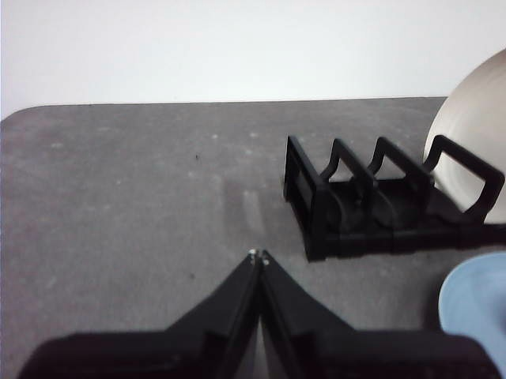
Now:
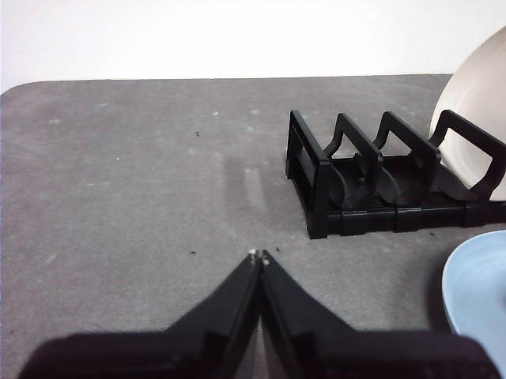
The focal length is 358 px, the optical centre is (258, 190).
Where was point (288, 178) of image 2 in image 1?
[286, 200]
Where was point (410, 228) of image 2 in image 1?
[407, 251]
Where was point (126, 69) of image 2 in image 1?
[128, 94]
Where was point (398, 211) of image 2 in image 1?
[394, 234]
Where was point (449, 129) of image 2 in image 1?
[442, 154]
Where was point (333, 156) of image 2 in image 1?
[330, 179]
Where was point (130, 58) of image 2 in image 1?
[131, 83]
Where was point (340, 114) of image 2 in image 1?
[335, 140]
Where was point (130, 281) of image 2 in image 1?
[130, 306]
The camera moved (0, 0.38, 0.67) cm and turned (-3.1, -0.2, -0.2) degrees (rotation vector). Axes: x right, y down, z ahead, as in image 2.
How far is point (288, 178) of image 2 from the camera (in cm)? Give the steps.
In image 1: (286, 200)
Lens distortion: small
Corrected for the turn = (286, 200) rotated by (3.1, 0.2, 0.2) degrees = (287, 181)
Shift in y = 181 - 178 = 3 px, too small to triangulate
Estimated depth ≈ 40.6 cm
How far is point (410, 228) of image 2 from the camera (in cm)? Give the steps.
In image 1: (407, 251)
Lens distortion: small
Corrected for the turn = (407, 251) rotated by (3.1, 0.2, 0.2) degrees = (407, 232)
Shift in y = 232 - 228 = 4 px, too small to triangulate
Estimated depth ≈ 33.1 cm
